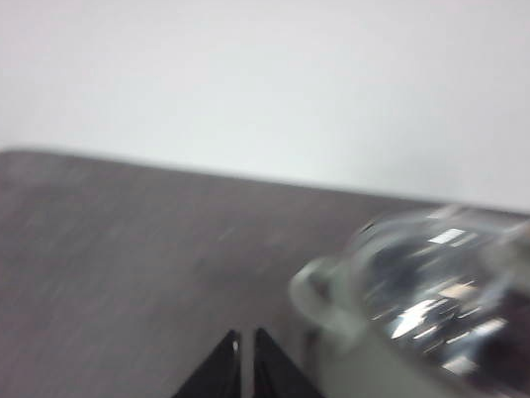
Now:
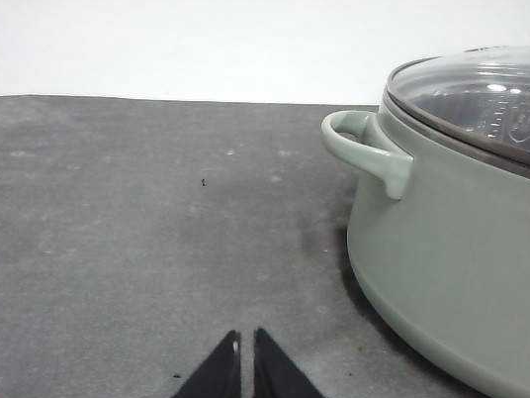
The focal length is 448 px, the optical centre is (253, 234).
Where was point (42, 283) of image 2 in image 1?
[50, 367]
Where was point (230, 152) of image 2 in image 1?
[225, 236]
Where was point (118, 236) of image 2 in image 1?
[118, 321]
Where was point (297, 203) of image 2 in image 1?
[277, 298]
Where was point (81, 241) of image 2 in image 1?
[86, 324]
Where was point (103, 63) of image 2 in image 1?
[119, 132]
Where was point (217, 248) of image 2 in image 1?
[203, 342]
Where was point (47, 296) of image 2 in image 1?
[54, 381]
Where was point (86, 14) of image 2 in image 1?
[109, 90]
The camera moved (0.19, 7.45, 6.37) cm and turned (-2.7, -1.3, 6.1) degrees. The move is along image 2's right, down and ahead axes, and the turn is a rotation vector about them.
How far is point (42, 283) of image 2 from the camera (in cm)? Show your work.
In image 1: (50, 367)
Lens distortion: small
Without the rotation = (50, 367) rotated by (2.7, 1.3, -6.1) degrees = (79, 363)
Parallax in y = 363 − 283 = 80 px
Pixels from centre = 363 − 234 = 129 px
Depth = (focal length × move down − pixels from centre × move ahead) / parallax = (448 × 7.45 − 129 × 6.37) / 80 = (3337.6 − 821.73) / 80 = 2515.87 / 80 = 31.4 cm
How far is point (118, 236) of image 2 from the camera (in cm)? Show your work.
In image 1: (118, 321)
Lens distortion: small
Without the rotation = (118, 321) rotated by (2.7, 1.3, -6.1) degrees = (139, 312)
Parallax in y = 312 − 236 = 76 px
Pixels from centre = 312 − 234 = 78 px
Depth = (focal length × move down − pixels from centre × move ahead) / parallax = (448 × 7.45 − 78 × 6.37) / 76 = (3337.6 − 496.86) / 76 = 2840.74 / 76 = 37.4 cm
